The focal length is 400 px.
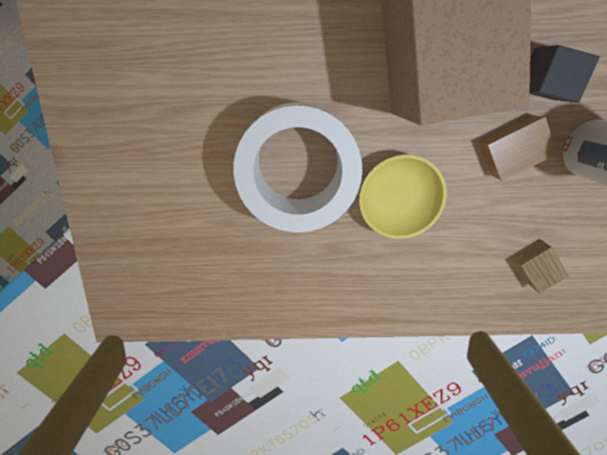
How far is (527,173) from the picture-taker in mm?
395

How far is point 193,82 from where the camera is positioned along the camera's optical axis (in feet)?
1.192

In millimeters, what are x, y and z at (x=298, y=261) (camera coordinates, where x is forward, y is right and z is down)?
(426, -5, 35)

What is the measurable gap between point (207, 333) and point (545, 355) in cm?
39.2

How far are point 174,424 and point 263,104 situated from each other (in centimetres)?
40.1

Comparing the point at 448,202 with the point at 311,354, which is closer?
the point at 448,202

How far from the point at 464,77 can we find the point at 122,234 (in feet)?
1.125

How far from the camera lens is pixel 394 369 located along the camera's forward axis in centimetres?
47.7

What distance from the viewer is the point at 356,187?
34.9 centimetres

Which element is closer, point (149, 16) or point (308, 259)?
point (149, 16)

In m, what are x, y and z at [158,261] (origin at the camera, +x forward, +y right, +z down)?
(0.425, -0.152, 0.035)

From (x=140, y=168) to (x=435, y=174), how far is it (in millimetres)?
280

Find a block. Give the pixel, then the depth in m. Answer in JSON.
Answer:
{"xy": [518, 147], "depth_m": 0.364}

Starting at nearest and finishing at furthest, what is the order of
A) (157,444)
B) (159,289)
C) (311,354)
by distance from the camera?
(159,289) → (311,354) → (157,444)

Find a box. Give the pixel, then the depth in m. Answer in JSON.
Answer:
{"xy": [456, 57], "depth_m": 0.267}

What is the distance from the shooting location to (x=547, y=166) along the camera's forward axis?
0.392m

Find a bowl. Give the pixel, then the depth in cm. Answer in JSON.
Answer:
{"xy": [403, 196], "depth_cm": 39.8}

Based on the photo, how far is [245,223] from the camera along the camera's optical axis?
41.1cm

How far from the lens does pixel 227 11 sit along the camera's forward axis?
0.344 metres

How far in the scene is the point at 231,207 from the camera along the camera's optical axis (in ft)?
1.327
